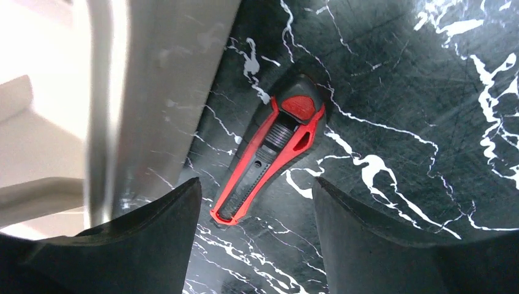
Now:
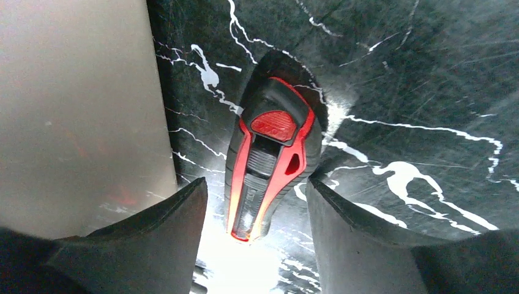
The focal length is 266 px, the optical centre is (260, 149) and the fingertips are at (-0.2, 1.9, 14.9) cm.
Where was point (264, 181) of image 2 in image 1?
[274, 153]
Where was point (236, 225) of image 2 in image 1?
[224, 204]
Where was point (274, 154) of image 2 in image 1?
[291, 130]
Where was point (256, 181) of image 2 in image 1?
[267, 153]
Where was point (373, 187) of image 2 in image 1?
[350, 176]
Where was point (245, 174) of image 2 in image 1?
[259, 146]
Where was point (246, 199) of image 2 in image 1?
[247, 174]
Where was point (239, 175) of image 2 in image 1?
[253, 147]
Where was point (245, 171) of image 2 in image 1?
[260, 143]
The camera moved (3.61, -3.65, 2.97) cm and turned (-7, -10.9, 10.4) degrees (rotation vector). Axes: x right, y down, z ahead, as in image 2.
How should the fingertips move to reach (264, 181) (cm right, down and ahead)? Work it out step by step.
Same point in image 1: (274, 153)
Lens distortion: small
Corrected for the turn = (274, 153) rotated by (7, 10.9, -10.4) degrees = (323, 113)
Parallax in y = 113 - 181 = -68 px
Pixels from centre = 113 - 149 = -36 px
Depth = (focal length * move down - pixels from centre * move ahead) / parallax = (266 * (-3.65) - (-36) * 2.97) / (-68) = (-970.9 - (-106.92)) / (-68) = -863.98 / (-68) = 12.7 cm
Right of the camera = (x - centre x) * depth / focal length = (264 - 260) * 12.7 / 266 = 0.2 cm
Down from the camera = (y - centre y) * depth / focal length = (181 - 149) * 12.7 / 266 = 1.5 cm
Offset = (right, down, depth) - fingertips = (0.2, 1.5, 12.7) - (-0.2, 1.9, 14.9) = (0.4, -0.4, -2.2) cm
Between the fingers? no
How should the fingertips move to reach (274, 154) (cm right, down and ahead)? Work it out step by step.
Same point in image 1: (291, 130)
Lens distortion: small
Corrected for the turn = (291, 130) rotated by (7, 10.9, -10.4) degrees = (338, 85)
Parallax in y = 85 - 154 = -69 px
Pixels from centre = 85 - 149 = -64 px
Depth = (focal length * move down - pixels from centre * move ahead) / parallax = (266 * (-3.65) - (-64) * 2.97) / (-69) = (-970.9 - (-190.08)) / (-69) = -780.82 / (-69) = 11.3 cm
Right of the camera = (x - centre x) * depth / focal length = (274 - 260) * 11.3 / 266 = 0.6 cm
Down from the camera = (y - centre y) * depth / focal length = (154 - 149) * 11.3 / 266 = 0.2 cm
Offset = (right, down, depth) - fingertips = (0.6, 0.2, 11.3) - (-0.2, 1.9, 14.9) = (0.8, -1.7, -3.6) cm
Between the fingers? no
